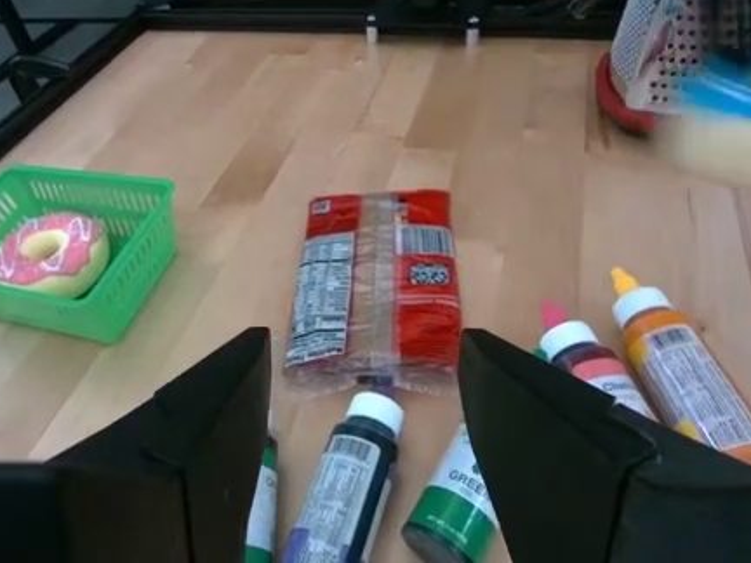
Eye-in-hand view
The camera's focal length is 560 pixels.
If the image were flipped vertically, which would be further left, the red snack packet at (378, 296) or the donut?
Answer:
the donut
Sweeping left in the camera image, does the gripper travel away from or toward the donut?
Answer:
toward
